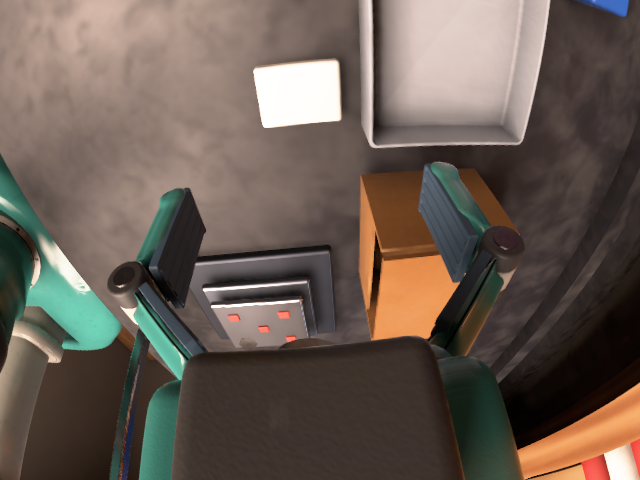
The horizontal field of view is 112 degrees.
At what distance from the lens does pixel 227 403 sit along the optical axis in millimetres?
32

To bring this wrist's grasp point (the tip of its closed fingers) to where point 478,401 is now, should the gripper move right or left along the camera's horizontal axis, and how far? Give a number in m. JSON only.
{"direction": "right", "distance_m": 0.032}

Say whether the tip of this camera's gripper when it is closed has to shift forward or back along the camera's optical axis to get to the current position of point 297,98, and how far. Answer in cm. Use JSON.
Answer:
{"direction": "forward", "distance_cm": 8.3}

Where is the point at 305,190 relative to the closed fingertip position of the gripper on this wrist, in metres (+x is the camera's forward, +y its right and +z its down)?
(0.153, -0.008, -0.025)

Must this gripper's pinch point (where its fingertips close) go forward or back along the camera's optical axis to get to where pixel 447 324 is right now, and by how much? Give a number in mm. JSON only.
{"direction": "back", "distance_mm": 59}

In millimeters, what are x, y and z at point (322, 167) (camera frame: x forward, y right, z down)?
(273, 2, -61)

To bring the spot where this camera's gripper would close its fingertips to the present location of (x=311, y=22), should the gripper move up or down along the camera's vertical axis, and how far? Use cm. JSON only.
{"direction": "up", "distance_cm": 12.8}

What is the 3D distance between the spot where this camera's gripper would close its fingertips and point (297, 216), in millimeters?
175

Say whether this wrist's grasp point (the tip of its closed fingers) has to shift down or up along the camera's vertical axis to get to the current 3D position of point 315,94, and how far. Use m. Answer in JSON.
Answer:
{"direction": "up", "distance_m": 0.085}

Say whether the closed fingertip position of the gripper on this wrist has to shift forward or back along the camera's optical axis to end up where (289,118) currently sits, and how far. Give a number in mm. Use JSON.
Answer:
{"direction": "forward", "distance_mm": 94}

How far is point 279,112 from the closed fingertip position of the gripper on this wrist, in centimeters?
11.9

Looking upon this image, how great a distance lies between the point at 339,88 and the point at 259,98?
5.7cm

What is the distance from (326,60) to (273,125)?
0.062 meters

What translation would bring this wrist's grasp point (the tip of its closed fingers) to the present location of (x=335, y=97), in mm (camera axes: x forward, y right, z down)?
(84, 16, -83)

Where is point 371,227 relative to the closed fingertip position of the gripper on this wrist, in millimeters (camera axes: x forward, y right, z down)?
(116, 45, 9)

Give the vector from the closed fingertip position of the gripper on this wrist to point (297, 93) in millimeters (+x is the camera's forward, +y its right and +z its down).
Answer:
(80, -11, -85)

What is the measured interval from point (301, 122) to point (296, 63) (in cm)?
4.6

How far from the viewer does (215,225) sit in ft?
1.016

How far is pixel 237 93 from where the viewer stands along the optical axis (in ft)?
0.723

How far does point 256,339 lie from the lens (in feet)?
1.263
